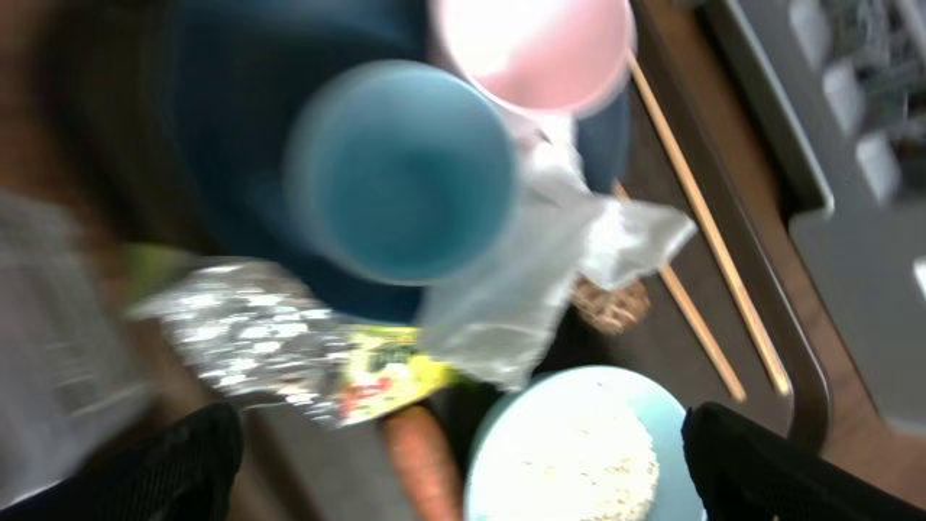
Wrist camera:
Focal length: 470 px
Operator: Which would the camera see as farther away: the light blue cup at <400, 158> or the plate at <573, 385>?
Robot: plate
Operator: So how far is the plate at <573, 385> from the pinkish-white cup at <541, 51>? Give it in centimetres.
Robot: 15.4
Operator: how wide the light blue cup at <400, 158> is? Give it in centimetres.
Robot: 7.5
